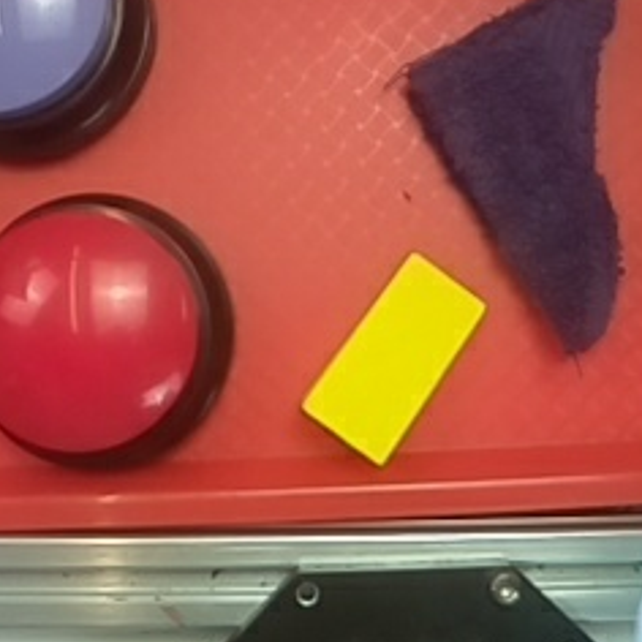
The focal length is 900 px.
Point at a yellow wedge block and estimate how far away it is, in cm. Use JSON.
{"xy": [395, 357], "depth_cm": 27.9}
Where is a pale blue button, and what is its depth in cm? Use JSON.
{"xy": [4, 1], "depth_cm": 26.7}
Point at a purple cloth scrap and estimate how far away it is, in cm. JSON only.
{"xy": [539, 153], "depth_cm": 29.2}
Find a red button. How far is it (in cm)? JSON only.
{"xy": [82, 325], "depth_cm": 25.7}
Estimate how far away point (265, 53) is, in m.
0.299
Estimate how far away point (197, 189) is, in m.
0.296
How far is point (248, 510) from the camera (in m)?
0.281
